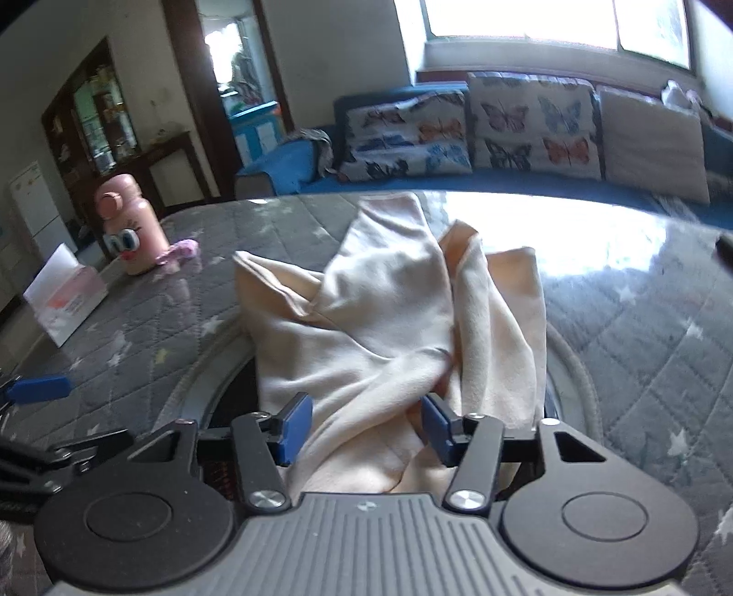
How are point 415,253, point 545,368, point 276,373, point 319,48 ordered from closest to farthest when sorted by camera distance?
1. point 545,368
2. point 276,373
3. point 415,253
4. point 319,48

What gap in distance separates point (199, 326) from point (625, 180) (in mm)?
1663

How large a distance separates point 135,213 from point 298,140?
4.241ft

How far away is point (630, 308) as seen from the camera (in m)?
0.221

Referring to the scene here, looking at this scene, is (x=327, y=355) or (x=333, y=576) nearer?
(x=333, y=576)

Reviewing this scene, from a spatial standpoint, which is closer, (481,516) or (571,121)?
(481,516)

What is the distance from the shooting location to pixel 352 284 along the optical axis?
26.2 cm

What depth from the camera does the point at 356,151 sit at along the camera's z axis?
1494mm

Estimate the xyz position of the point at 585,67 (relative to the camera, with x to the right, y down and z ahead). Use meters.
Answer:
(1.413, -1.617, 1.397)

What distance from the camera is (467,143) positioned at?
1.375m

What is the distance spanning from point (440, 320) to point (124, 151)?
3.153 m

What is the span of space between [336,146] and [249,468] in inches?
69.76

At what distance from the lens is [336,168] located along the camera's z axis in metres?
1.555

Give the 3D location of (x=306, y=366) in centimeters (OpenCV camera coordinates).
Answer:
(-4.1, 3.3, 22.5)

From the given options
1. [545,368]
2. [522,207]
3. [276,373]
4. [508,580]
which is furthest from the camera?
[522,207]

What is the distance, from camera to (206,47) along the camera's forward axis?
1768 mm

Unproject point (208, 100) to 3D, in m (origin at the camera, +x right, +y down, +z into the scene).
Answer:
(-1.215, -1.665, 2.012)

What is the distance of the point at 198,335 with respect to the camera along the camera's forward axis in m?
0.295

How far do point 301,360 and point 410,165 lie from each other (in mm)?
1338

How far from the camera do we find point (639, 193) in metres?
1.044

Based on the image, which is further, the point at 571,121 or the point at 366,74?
the point at 366,74

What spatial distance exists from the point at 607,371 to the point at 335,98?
1984mm

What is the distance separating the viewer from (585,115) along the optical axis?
1072mm
